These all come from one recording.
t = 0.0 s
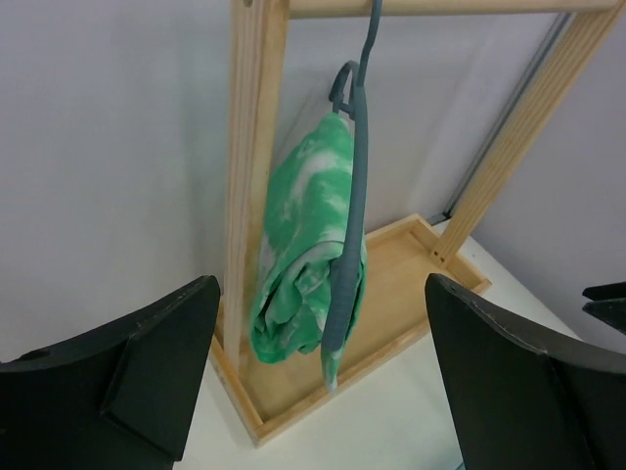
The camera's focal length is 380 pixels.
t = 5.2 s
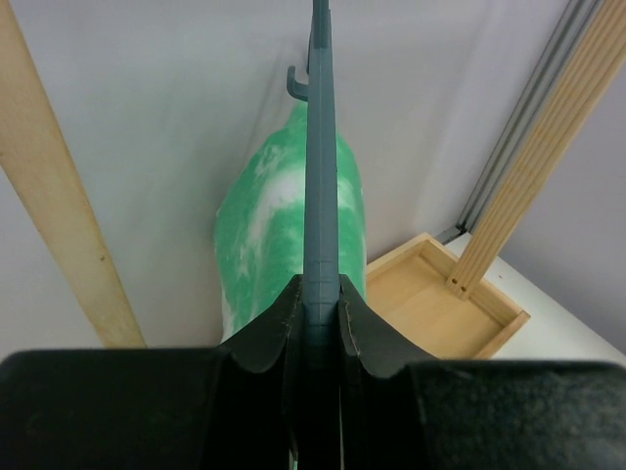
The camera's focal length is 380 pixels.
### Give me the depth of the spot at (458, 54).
About 484 mm from the camera.

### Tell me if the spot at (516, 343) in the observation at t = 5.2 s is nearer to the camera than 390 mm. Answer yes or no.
No.

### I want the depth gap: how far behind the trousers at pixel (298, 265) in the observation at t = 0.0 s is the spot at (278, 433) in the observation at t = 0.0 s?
Depth difference is 243 mm.

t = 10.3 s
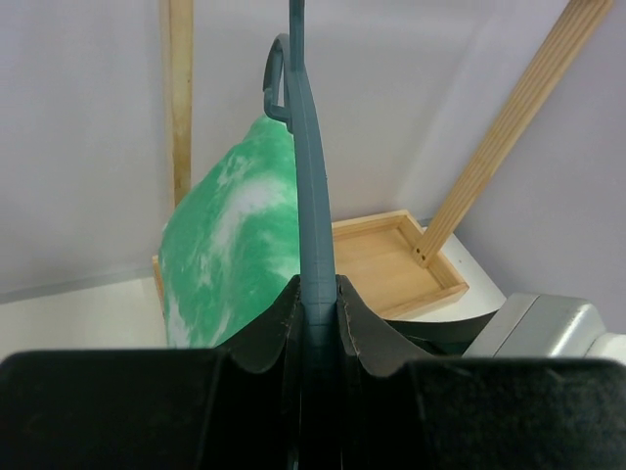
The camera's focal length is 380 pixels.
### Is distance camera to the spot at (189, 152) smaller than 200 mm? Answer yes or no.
No.

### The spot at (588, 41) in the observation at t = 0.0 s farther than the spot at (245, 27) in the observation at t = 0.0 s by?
by 279 mm

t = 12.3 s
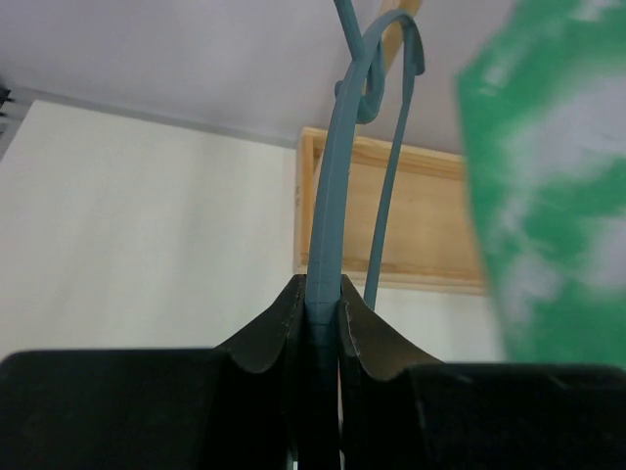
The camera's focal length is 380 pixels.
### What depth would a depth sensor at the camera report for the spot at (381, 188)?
I'd say 640 mm.

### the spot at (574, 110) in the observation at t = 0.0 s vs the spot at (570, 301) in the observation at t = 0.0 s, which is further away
The spot at (570, 301) in the observation at t = 0.0 s, it's more distant.

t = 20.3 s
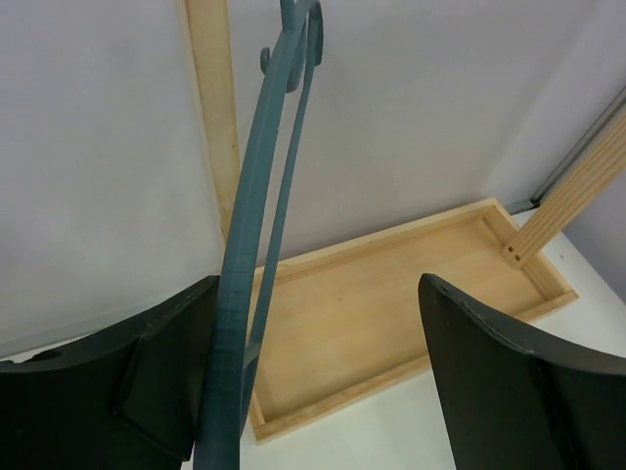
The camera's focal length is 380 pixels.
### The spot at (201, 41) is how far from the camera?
Its depth is about 166 mm.

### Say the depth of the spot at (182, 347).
The depth is 107 mm.

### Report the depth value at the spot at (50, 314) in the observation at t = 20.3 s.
Approximately 551 mm.

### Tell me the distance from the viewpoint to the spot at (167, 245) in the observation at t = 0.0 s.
549 mm, roughly.

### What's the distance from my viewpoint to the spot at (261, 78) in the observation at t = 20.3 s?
381 mm or so.

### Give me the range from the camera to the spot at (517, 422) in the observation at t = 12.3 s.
Its depth is about 30 mm.

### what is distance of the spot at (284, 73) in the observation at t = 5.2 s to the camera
Approximately 345 mm.

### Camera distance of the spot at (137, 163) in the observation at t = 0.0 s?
Roughly 432 mm.

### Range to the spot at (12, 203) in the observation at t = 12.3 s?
It's about 478 mm away.

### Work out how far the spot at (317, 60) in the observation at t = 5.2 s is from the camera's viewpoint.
Somewhere near 162 mm.

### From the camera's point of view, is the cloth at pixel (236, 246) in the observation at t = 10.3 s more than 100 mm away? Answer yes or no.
Yes.

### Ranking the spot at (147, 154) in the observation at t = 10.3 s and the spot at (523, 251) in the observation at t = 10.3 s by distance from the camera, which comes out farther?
The spot at (523, 251) in the observation at t = 10.3 s, it's more distant.

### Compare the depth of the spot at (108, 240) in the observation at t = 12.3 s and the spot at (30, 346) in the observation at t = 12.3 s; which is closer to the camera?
The closer one is the spot at (30, 346) in the observation at t = 12.3 s.

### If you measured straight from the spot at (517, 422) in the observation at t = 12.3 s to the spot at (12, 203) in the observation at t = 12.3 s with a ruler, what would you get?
About 605 mm.

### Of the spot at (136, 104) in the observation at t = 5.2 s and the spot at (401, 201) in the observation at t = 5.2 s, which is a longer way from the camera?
Looks like the spot at (401, 201) in the observation at t = 5.2 s.

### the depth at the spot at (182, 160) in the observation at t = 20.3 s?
Depth: 426 mm.

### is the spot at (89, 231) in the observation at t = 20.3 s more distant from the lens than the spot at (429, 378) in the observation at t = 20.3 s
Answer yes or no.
No.

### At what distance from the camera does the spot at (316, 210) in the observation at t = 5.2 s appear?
Roughly 123 mm.

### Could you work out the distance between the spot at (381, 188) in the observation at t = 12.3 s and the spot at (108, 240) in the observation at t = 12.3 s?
~415 mm

